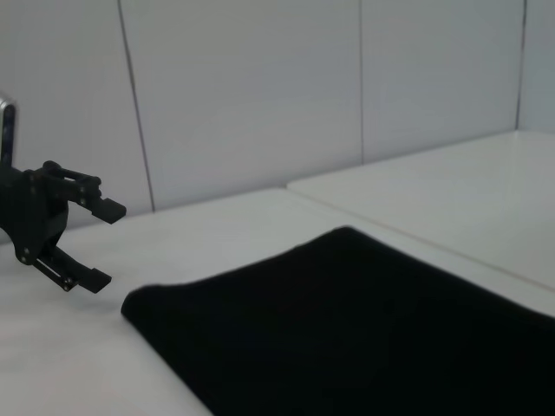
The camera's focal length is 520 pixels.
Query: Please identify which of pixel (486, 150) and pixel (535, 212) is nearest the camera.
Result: pixel (535, 212)
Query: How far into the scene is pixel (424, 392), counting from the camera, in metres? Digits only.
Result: 0.331
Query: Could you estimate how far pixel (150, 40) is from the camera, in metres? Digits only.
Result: 0.700
